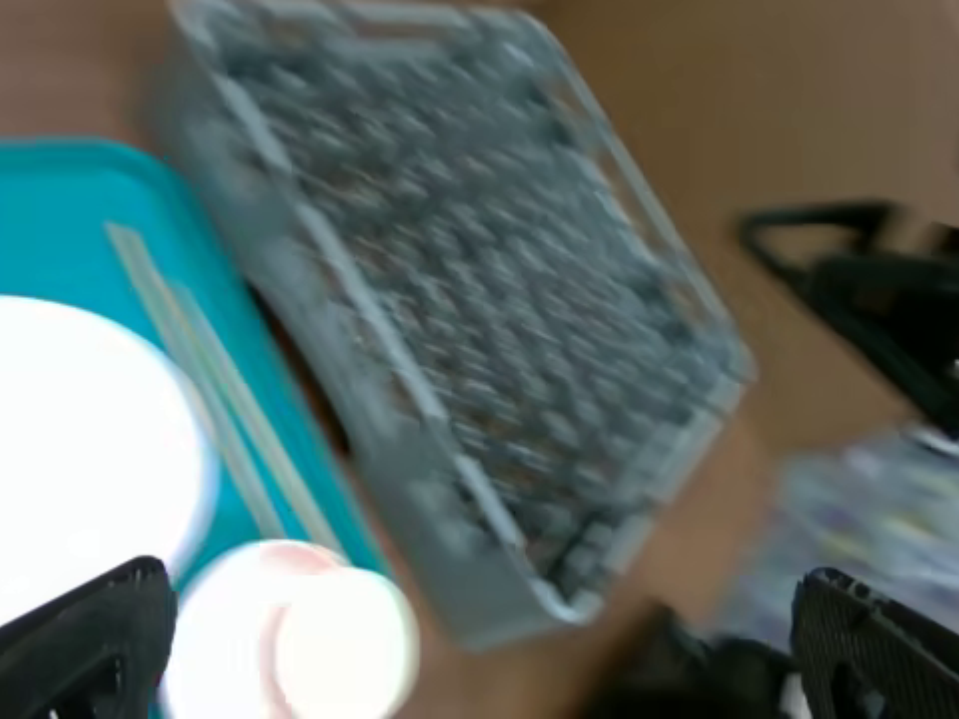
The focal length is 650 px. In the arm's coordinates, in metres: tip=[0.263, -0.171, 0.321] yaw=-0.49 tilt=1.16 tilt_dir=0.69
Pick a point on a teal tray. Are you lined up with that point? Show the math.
Teal tray: at (50, 188)
Spot straight below the gripper: (37, 703)
Error right in the image ≈ -0.085 m
Error up in the image ≈ 0.285 m
Image right, in the arm's axes = (cos(yaw), sin(yaw)) = (cos(-0.49), sin(-0.49)) = (0.882, -0.471)
Image up, in the arm's axes = (-sin(yaw), cos(yaw)) = (0.471, 0.882)
Move = error right × image right + error up × image up = -0.085 × (0.882, -0.471) + 0.285 × (0.471, 0.882) = (0.059, 0.291) m
Target = tip + move = (0.263, -0.171) + (0.059, 0.291) = (0.322, 0.120) m
Length of the move = √(0.059² + 0.291²) = 0.297 m
Lined up (within 0.02 m)? 0.297 ≥ 0.02, so no
